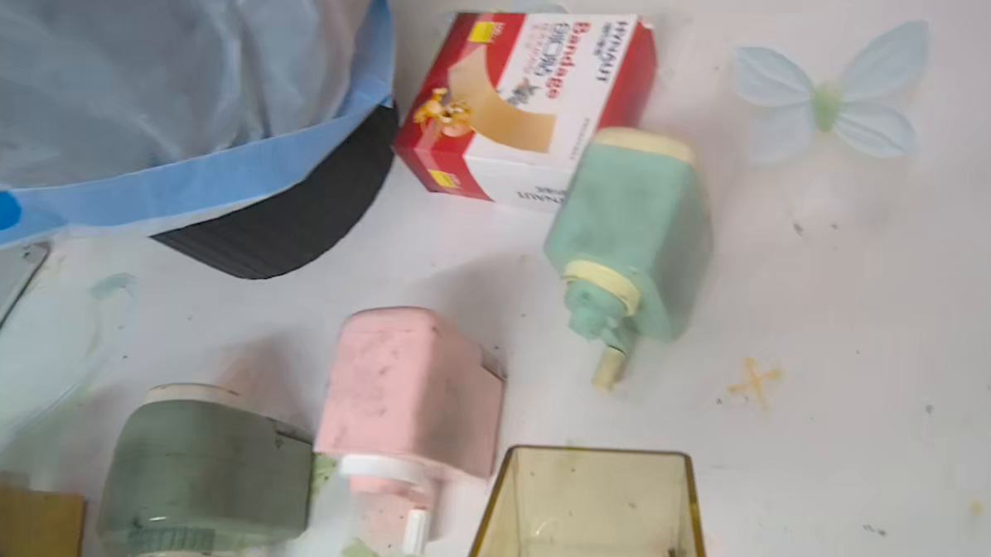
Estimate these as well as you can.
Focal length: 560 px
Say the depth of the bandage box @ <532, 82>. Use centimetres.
~32.1 cm
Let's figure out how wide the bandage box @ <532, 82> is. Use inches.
~5.3 in
